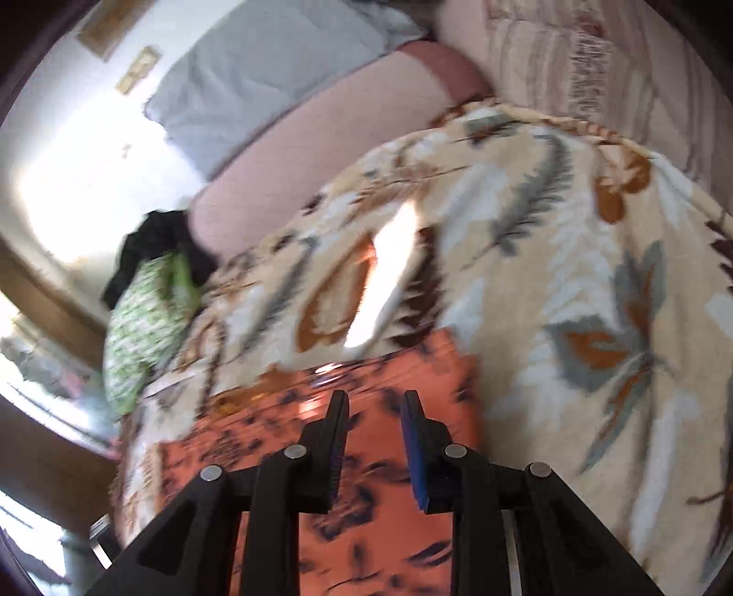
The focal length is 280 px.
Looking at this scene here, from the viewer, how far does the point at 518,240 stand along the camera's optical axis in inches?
9.17

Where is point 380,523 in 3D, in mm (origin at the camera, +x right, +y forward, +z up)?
(6, 153, -133)

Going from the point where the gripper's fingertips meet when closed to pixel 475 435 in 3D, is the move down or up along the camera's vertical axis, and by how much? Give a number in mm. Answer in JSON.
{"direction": "down", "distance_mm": 31}

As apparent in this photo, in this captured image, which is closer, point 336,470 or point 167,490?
point 336,470

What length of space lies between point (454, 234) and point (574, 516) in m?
0.280

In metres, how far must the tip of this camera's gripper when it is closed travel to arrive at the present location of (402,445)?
0.069

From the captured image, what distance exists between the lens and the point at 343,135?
1.452 feet

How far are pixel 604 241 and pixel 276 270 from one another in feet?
1.530

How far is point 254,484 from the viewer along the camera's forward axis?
65mm

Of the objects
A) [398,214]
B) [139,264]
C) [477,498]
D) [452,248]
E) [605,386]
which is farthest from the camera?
[139,264]

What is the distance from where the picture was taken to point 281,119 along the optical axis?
0.482m

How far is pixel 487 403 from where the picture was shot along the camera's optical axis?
180 millimetres

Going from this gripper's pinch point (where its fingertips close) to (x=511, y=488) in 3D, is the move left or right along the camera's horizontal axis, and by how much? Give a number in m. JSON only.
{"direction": "right", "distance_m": 0.038}

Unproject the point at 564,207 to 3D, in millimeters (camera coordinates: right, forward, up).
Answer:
(194, 218, 116)

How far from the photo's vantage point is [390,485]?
165 mm

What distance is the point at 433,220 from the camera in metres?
0.298

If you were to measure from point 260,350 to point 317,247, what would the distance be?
0.181 meters

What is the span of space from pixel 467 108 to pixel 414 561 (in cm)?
61.9

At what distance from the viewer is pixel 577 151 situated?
236 millimetres

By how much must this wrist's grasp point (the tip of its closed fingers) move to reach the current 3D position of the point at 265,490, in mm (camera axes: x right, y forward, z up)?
(-28, -71, -6)

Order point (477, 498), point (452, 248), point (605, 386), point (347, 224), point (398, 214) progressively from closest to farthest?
1. point (477, 498)
2. point (605, 386)
3. point (452, 248)
4. point (398, 214)
5. point (347, 224)

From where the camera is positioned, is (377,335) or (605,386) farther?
(377,335)

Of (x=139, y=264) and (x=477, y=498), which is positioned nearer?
(x=477, y=498)

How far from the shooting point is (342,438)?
0.089 meters

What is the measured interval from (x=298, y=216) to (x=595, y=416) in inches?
21.95

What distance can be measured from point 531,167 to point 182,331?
29.96 inches

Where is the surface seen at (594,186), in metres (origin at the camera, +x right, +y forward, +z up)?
(0.237, 0.202, 0.145)
